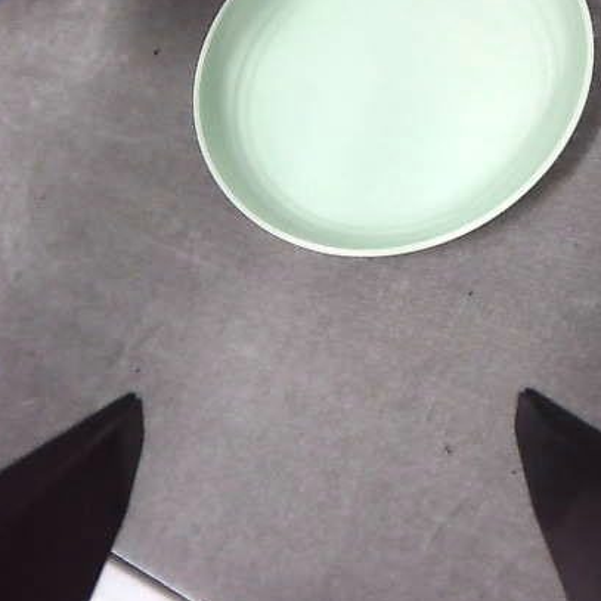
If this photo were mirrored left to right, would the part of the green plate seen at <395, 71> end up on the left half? yes
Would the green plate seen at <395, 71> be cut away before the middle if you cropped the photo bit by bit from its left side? no
